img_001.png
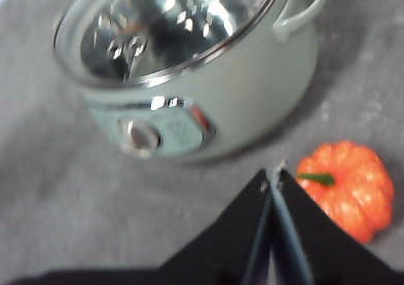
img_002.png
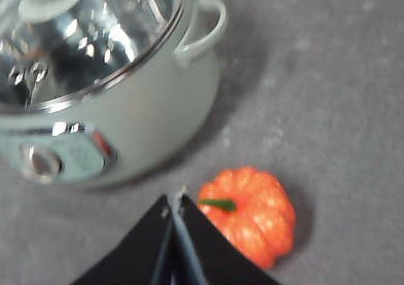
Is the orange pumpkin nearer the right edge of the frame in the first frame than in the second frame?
Yes.
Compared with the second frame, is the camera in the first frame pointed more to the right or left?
Left.
